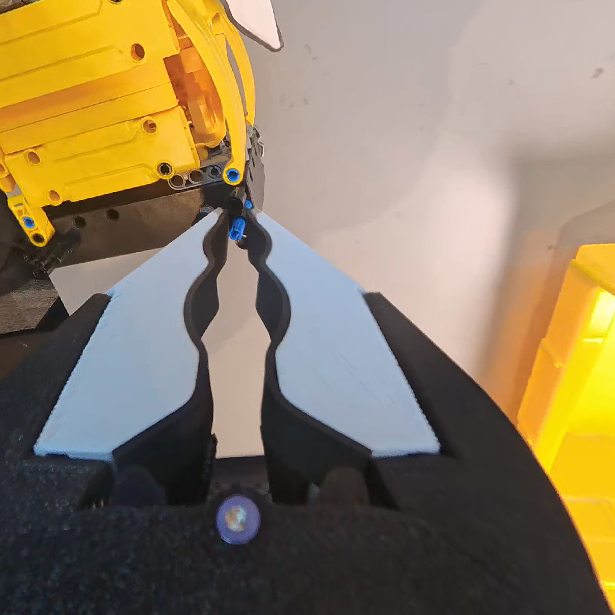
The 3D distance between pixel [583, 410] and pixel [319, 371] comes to 0.366 m.
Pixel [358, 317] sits 0.093 m from the camera.
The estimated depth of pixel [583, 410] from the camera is 0.375 m.
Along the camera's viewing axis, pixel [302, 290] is 0.098 m out.
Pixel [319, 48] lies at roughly 0.202 m from the camera.
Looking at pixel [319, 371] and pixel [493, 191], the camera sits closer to pixel [319, 371].
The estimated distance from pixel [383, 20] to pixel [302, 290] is 0.175 m.
